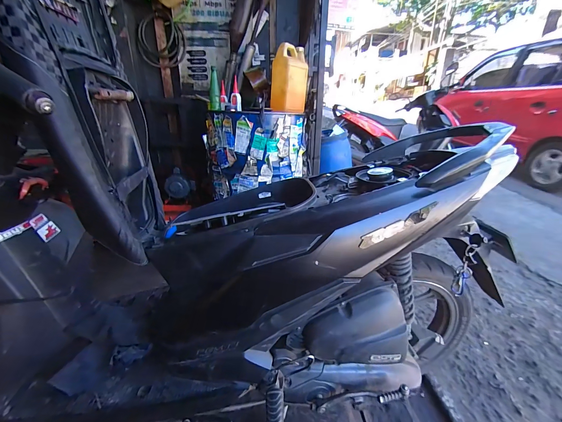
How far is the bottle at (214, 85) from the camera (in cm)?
127.1
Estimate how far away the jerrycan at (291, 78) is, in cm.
127.0
